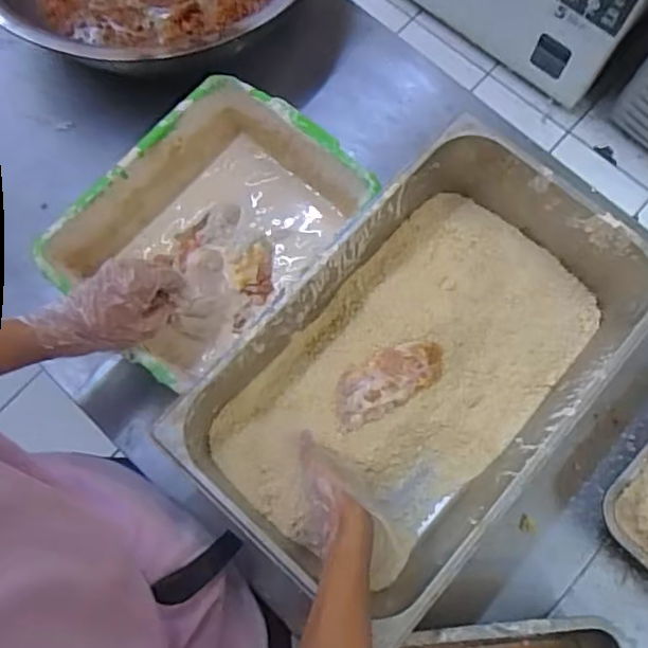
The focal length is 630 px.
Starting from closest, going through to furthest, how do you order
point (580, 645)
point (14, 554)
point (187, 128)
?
point (14, 554) → point (580, 645) → point (187, 128)

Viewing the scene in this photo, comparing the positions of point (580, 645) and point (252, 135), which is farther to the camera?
point (252, 135)

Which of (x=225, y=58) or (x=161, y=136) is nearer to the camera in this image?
(x=161, y=136)

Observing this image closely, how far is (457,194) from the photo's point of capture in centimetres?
87.4

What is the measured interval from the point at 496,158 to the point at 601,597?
539 millimetres

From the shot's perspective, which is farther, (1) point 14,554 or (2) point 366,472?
(2) point 366,472

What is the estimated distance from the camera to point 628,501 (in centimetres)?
71.4

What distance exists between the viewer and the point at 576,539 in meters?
0.755

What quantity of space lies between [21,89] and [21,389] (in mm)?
459

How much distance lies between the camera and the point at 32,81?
0.920 meters

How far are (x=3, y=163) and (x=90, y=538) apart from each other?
68.3 centimetres

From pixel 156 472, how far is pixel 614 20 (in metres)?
1.638

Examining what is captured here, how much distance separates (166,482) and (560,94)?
1.777 metres

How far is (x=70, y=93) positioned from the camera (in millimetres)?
929

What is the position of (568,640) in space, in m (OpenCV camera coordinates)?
(0.283, 0.366, 0.725)

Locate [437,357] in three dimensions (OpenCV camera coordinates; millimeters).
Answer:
(146, 43, 804)

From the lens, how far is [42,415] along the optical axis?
2.480 ft

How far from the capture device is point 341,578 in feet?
1.813

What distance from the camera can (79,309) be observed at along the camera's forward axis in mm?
658

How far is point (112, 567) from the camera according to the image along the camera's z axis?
1.421ft

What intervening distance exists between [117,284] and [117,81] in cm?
43.7

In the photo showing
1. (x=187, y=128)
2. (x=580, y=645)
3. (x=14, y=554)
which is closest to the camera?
(x=14, y=554)

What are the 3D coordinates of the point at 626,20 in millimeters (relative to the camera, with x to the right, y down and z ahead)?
(780, -782, 1613)
